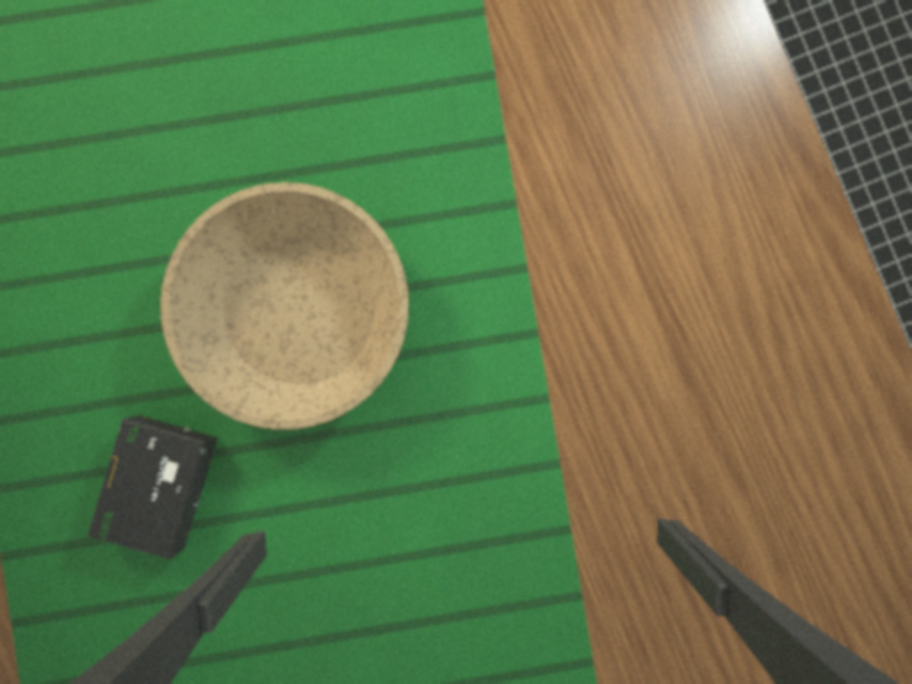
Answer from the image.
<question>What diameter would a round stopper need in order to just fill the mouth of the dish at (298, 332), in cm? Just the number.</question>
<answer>10.2</answer>
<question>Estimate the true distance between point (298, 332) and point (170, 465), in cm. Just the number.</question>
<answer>8.3</answer>
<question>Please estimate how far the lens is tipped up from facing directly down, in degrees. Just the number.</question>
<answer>1</answer>
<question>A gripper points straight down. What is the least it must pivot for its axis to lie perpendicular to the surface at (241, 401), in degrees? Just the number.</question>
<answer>58</answer>
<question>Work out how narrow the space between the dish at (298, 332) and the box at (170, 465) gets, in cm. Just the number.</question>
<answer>2.1</answer>
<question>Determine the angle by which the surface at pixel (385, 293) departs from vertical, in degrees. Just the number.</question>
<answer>42</answer>
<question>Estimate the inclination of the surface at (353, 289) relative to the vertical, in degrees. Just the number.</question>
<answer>90</answer>
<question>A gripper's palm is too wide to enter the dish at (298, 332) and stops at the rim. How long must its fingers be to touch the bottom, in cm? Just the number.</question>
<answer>1.9</answer>
